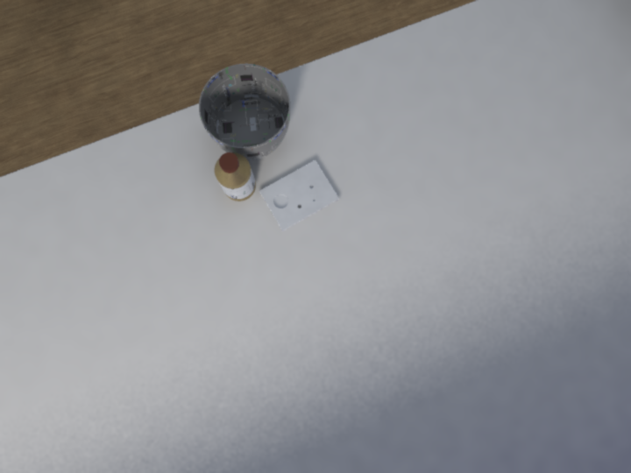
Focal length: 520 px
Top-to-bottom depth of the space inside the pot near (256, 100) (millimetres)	89 millimeters
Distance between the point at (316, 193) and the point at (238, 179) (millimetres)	152 millimeters
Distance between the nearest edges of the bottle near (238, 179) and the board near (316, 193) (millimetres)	8 millimeters
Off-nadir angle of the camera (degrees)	12°
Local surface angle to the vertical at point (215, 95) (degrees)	8°
